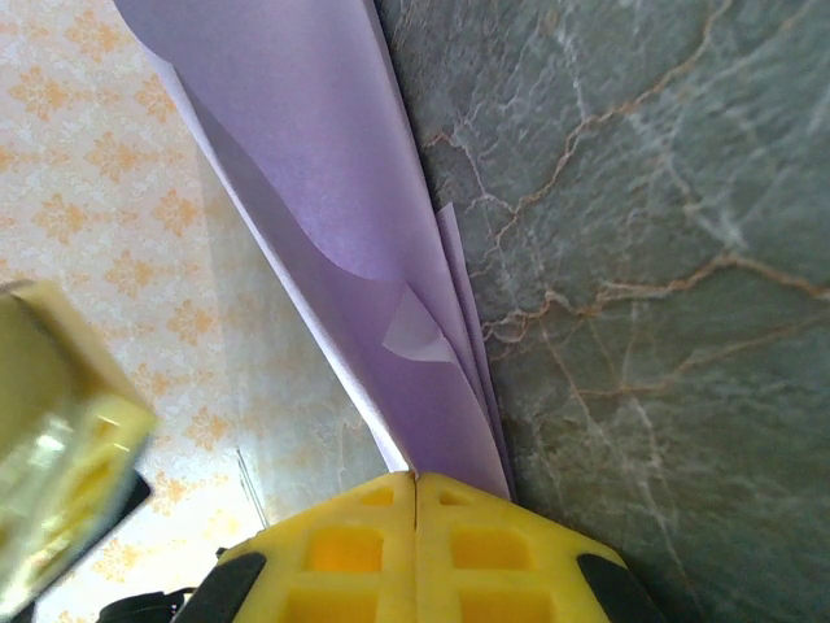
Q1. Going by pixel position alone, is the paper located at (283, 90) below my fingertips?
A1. No.

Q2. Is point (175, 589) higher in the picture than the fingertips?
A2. No.

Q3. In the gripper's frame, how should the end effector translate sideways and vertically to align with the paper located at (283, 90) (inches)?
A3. Move 1.2 in to the left and 2.6 in up.

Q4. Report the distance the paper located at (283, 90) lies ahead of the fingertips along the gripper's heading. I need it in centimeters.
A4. That'd be 5.5 cm.

